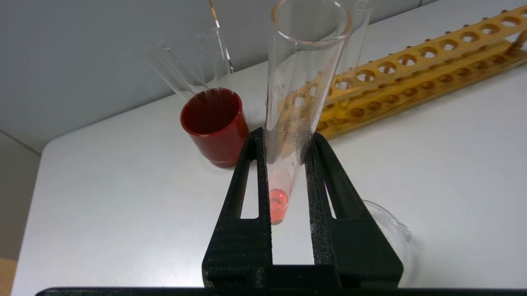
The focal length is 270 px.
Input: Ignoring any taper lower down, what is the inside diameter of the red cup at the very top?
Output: 2.9 inches
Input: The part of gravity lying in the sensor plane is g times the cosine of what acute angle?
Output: 55 deg
